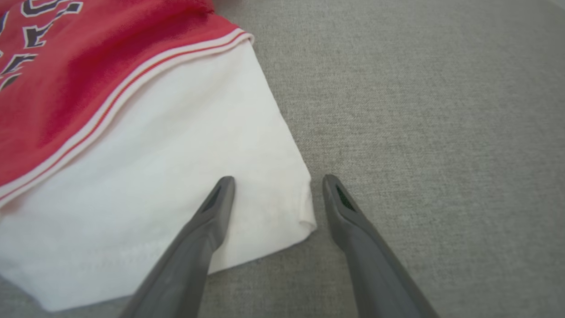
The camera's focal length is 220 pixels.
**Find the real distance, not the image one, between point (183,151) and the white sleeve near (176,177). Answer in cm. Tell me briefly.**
About 1.3 centimeters apart.

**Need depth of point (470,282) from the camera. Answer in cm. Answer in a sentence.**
It's about 7.6 centimeters away.

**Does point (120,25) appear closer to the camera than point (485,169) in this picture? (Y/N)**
N

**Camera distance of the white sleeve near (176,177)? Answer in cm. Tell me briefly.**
Approximately 10.2 centimeters.

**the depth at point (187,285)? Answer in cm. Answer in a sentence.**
It's about 6.0 centimeters away.

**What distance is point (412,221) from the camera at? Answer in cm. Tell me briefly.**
Roughly 8.9 centimeters from the viewpoint.

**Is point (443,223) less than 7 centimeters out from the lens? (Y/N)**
N

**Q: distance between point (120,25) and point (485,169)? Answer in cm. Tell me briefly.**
Approximately 19.9 centimeters.

